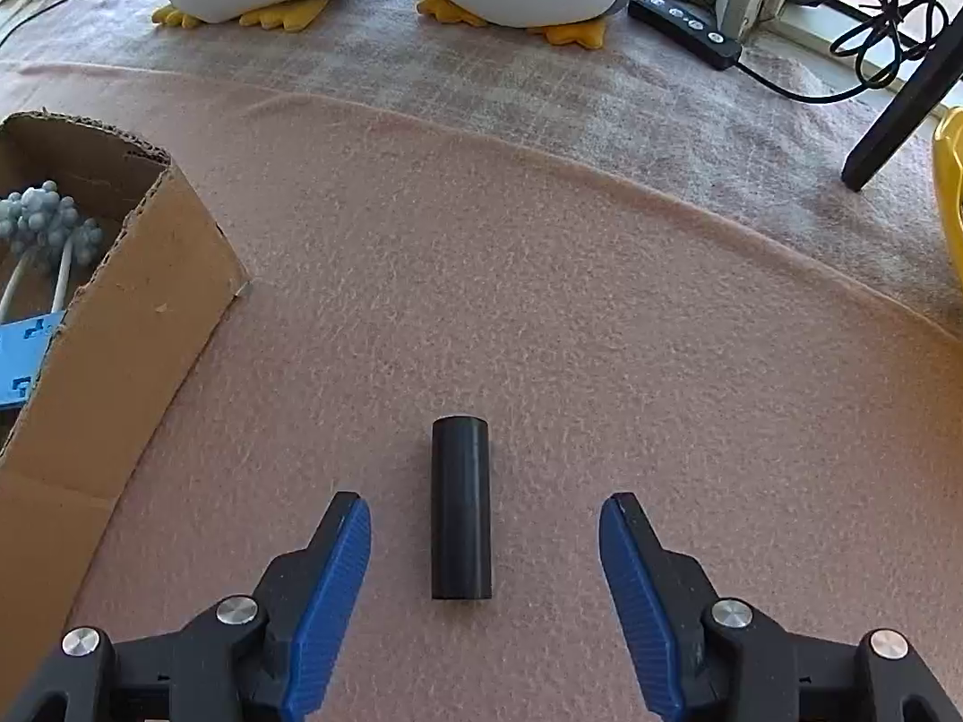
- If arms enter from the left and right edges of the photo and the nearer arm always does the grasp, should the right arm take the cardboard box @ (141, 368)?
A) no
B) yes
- A)
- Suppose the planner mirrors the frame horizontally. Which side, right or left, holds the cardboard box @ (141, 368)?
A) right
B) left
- A)
